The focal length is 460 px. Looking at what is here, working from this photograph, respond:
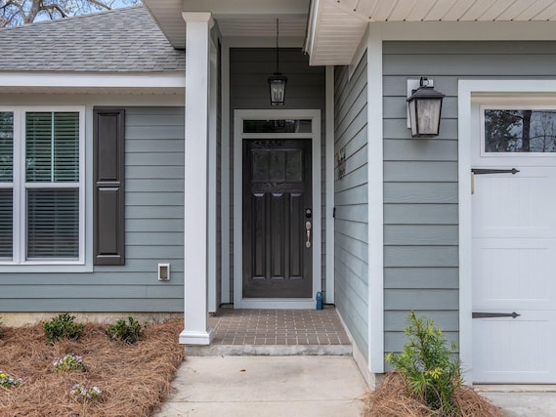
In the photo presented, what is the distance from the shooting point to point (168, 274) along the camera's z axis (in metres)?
4.47

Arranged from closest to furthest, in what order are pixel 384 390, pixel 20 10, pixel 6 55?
1. pixel 384 390
2. pixel 6 55
3. pixel 20 10

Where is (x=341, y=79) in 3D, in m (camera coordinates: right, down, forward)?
(0.60, -1.21, 4.36)

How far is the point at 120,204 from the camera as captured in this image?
445 centimetres

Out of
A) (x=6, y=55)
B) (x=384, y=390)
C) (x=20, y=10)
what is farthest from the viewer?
(x=20, y=10)

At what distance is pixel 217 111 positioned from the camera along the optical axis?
4683 mm

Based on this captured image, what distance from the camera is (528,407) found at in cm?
275

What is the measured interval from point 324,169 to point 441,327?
2.43 meters

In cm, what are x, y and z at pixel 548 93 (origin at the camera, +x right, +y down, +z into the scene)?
(175, -75, 301)

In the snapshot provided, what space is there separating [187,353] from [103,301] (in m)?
1.31

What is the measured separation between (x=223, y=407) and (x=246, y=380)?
423 mm

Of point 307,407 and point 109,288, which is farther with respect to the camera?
point 109,288

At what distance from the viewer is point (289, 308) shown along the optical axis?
496cm

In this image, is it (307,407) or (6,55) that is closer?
(307,407)

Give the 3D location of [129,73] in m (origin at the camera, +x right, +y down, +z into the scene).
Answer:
(-1.32, -1.20, 4.13)

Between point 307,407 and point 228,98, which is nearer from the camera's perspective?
point 307,407

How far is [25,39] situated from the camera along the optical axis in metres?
4.75

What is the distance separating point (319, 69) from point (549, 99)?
2.48 metres

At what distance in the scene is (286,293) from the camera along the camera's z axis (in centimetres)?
503

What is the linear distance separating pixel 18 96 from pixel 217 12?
2180mm

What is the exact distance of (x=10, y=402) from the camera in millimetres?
2635

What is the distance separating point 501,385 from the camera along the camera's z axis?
120 inches

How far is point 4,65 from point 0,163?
3.00 feet
